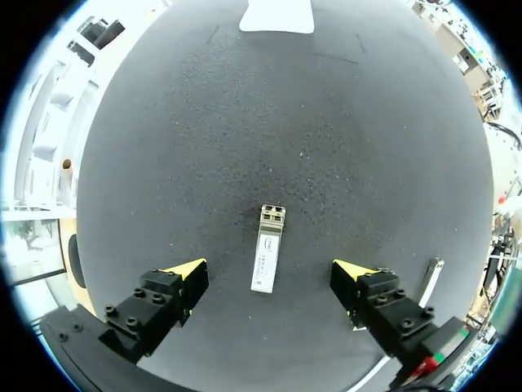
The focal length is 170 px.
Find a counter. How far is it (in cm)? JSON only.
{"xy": [285, 122], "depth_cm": 11.1}
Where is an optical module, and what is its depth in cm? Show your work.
Position in the image: (267, 260)
Endpoints: (256, 247), (279, 250)
Apparent size = sqrt((279 - 256)^2 + (250 - 247)^2) = 23 px
Actual size: about 1.4 cm
Distance = focal length * actual size / apparent size = 170 * 1.4 / 23 = 10.3 cm
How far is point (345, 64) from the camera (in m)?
0.110
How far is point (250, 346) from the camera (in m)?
0.105
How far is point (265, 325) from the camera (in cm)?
10.6
